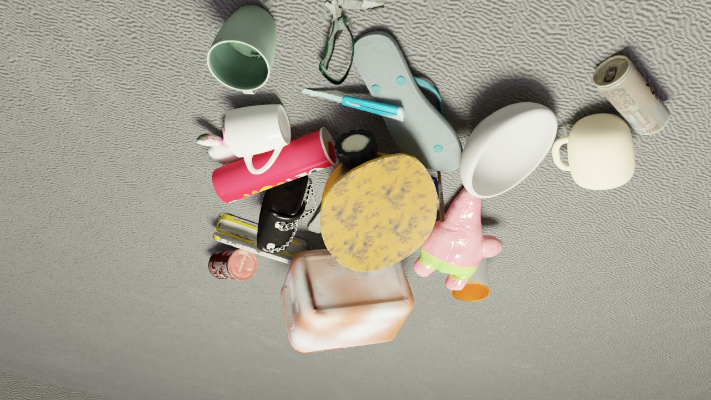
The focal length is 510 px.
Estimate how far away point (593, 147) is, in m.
0.765
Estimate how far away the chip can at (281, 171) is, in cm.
90.6
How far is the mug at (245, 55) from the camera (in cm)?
72.1
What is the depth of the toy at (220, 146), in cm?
92.5
